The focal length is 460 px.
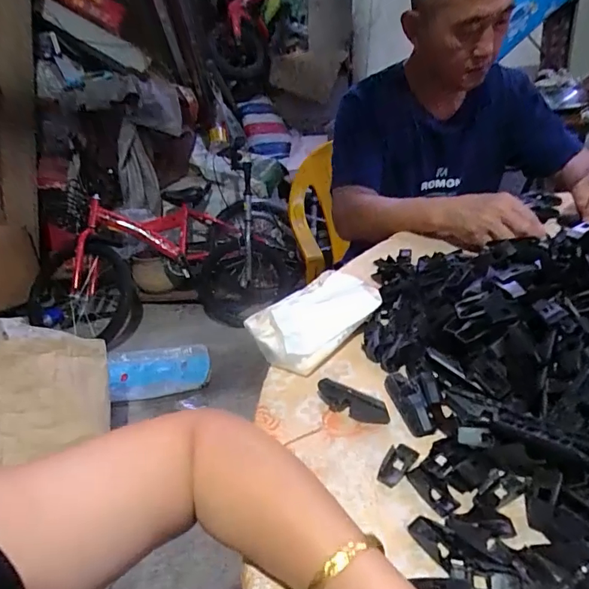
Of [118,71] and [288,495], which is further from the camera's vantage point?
[118,71]

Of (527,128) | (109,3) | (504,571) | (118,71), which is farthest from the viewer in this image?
(118,71)

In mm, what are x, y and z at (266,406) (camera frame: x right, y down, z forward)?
(-27, 107, 436)

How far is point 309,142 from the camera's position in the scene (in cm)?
245.0

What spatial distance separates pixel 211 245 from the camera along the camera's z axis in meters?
1.938

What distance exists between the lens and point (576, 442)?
0.314 metres

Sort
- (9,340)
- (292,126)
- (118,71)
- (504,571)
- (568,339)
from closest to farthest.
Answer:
(504,571), (568,339), (9,340), (118,71), (292,126)

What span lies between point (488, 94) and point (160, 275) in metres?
1.442

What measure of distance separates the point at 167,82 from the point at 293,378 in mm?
1739

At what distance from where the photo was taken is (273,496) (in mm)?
289

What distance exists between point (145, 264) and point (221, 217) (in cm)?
37.4

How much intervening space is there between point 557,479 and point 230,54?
83.33 inches

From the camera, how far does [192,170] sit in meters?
1.987

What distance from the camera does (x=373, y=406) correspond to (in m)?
0.405

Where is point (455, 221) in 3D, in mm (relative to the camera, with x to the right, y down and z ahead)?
(239, -108, 676)

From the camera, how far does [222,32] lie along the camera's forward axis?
1846 mm

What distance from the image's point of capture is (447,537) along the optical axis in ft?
1.000

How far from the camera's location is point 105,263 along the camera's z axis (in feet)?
5.783

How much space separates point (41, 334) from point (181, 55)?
1.152 m

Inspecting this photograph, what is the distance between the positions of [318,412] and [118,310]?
1.648 m

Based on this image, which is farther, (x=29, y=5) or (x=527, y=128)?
(x=29, y=5)

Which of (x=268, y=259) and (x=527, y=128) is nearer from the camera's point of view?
(x=527, y=128)

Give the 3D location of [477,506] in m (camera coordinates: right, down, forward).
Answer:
(0.130, 0.151, 0.325)
